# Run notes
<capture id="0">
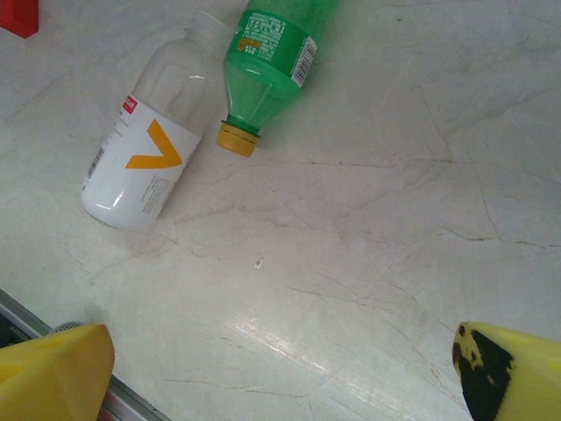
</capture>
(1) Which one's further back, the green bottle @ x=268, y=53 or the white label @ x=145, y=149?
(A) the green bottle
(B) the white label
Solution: (B) the white label
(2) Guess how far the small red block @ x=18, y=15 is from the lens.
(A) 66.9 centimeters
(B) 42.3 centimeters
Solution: (B) 42.3 centimeters
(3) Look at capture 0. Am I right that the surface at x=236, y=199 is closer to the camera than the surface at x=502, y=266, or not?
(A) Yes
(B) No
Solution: (B) No
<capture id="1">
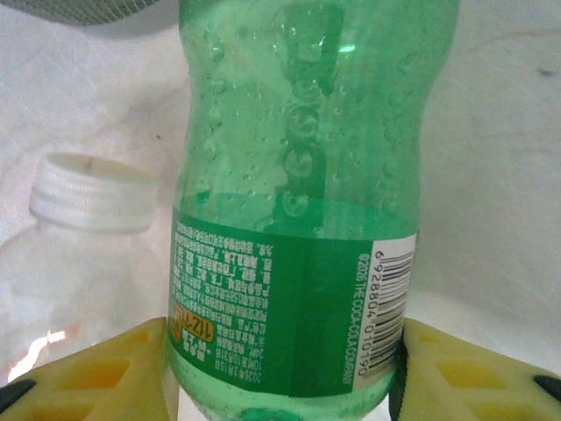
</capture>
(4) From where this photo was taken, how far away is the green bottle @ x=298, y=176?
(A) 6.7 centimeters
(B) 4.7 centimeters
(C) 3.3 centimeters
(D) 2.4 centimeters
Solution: (A) 6.7 centimeters
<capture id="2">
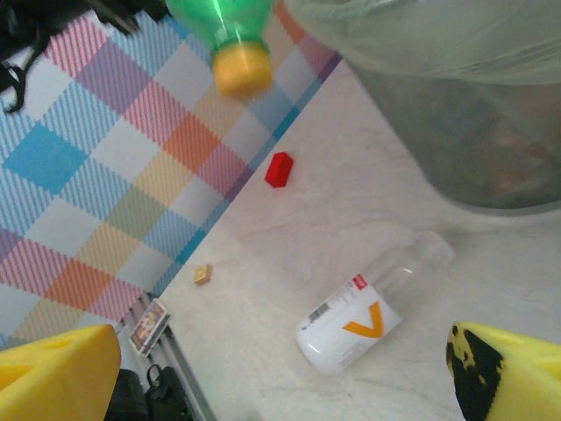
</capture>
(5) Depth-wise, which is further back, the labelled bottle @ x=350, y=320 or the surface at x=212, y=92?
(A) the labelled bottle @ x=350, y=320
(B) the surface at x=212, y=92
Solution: (B) the surface at x=212, y=92
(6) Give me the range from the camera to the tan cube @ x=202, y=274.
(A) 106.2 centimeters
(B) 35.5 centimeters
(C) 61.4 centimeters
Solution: (C) 61.4 centimeters
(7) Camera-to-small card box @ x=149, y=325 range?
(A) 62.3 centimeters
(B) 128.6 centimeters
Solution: (A) 62.3 centimeters
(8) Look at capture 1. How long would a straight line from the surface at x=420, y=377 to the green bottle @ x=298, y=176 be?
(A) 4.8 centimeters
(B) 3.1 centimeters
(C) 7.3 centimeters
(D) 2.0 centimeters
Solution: (A) 4.8 centimeters
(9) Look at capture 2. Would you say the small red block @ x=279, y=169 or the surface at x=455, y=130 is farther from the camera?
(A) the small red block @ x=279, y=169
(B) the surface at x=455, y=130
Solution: (A) the small red block @ x=279, y=169
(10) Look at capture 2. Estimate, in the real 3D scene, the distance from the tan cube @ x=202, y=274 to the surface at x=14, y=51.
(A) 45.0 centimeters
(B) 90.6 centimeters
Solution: (A) 45.0 centimeters
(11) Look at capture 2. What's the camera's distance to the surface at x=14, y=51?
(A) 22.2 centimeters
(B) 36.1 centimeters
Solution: (A) 22.2 centimeters
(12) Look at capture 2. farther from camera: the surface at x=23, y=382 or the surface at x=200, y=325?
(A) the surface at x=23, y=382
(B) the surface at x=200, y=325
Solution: (B) the surface at x=200, y=325
